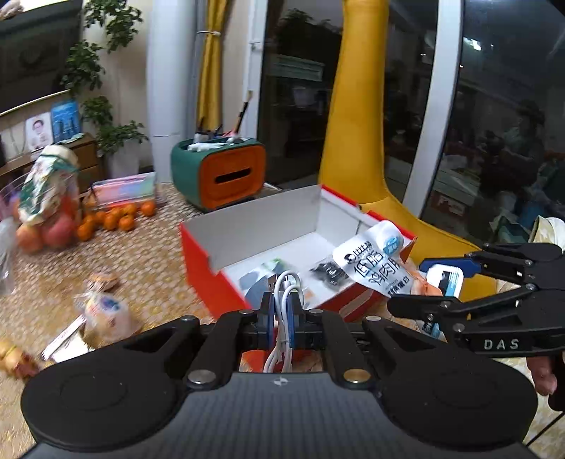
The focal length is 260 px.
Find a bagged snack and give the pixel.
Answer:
(46, 187)

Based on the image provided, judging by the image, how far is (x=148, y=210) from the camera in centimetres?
54.9

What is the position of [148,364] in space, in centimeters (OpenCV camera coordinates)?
(-3.5, 3.5, 5.8)

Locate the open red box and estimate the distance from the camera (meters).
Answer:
[212, 279], 0.297 meters

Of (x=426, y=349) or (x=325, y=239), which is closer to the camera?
(x=426, y=349)

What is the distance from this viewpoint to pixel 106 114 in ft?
4.335

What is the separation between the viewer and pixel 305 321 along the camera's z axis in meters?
0.105

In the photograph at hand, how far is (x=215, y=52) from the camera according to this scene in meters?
1.297

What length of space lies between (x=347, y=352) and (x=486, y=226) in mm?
1735

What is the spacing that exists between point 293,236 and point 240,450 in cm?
48.1

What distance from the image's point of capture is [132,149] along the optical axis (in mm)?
1476

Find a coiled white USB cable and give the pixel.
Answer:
(286,286)

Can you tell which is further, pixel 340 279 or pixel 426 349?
pixel 340 279

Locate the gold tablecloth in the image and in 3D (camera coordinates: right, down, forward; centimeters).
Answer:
(134, 261), at (-26.4, 4.9, 42.8)

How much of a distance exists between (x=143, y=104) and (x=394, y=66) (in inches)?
64.07

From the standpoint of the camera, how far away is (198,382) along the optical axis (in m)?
0.056

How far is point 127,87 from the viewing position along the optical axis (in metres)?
1.359

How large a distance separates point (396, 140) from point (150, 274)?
5.131 ft

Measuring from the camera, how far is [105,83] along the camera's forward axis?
1.243 metres

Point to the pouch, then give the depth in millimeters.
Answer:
(374, 265), 194 millimeters

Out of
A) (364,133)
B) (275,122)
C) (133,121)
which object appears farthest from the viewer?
(275,122)

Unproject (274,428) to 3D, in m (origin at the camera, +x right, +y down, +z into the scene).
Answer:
(-0.001, 0.039, 0.043)
